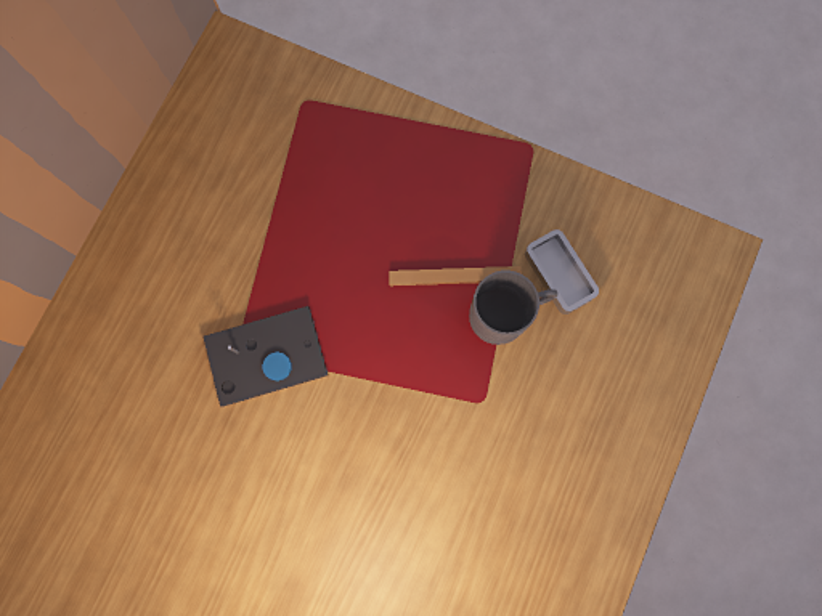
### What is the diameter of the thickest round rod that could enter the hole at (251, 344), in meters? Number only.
0.019

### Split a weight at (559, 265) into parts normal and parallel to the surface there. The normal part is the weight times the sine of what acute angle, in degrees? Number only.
89

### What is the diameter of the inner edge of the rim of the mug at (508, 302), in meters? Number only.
0.091

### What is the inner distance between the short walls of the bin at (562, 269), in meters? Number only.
0.113

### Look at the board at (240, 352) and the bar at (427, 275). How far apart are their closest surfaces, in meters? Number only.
0.137

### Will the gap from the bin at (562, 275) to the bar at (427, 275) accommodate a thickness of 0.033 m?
no

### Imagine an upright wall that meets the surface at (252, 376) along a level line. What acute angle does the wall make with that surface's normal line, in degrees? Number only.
0

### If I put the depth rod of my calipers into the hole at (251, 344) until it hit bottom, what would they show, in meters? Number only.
0.007

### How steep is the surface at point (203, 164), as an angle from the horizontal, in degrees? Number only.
0

